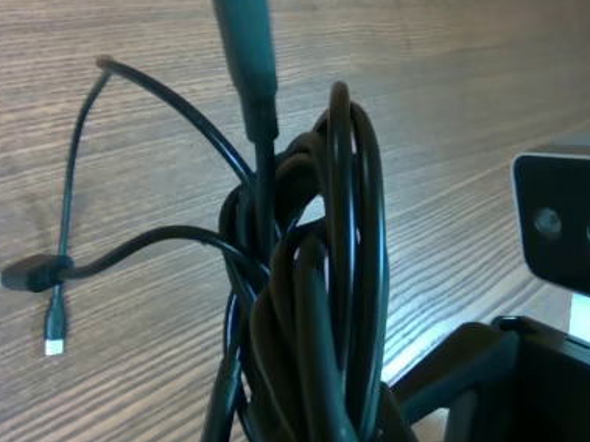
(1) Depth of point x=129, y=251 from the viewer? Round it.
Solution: approx. 29 centimeters
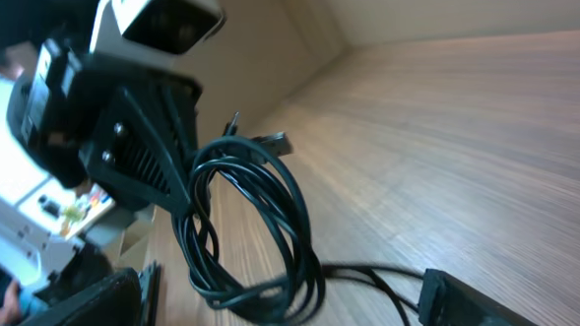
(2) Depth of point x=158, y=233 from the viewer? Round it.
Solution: approx. 78 centimeters
